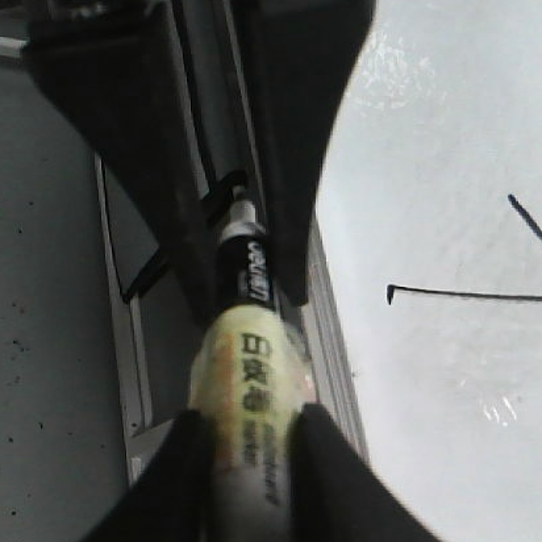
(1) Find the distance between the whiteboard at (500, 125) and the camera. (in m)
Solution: 0.308 m
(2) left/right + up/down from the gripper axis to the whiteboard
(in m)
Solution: Right: 0.122 m, up: 0.032 m
